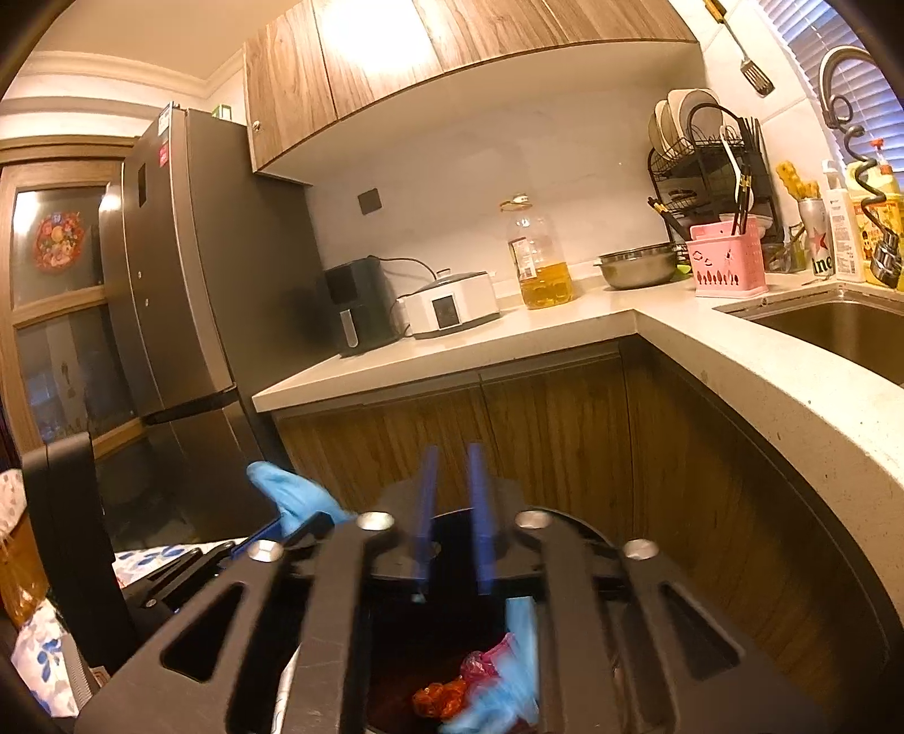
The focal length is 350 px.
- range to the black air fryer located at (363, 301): 109 cm.
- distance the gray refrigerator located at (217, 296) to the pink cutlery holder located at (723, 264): 118 cm.
